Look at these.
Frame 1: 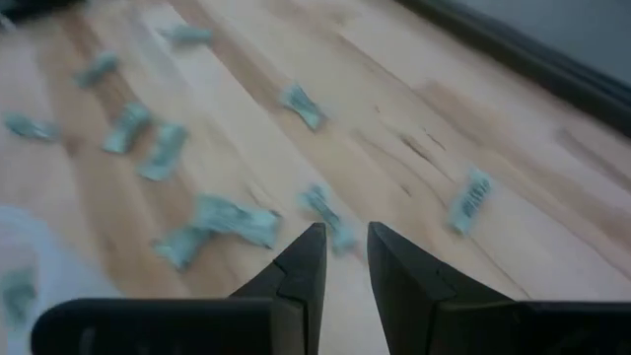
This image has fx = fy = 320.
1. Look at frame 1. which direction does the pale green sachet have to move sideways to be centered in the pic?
right
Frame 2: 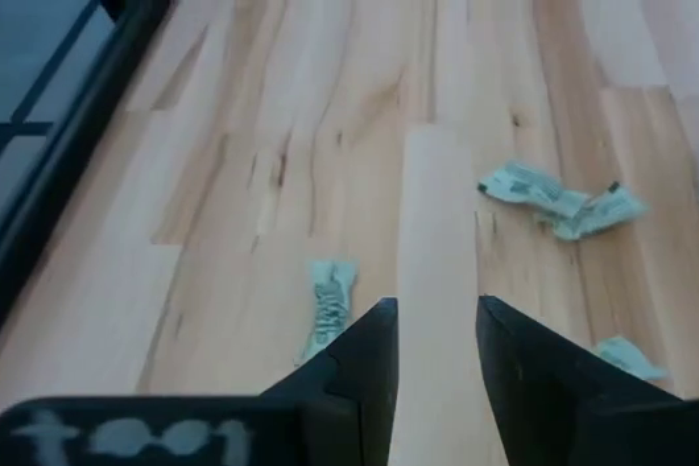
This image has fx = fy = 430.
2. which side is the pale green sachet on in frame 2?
right
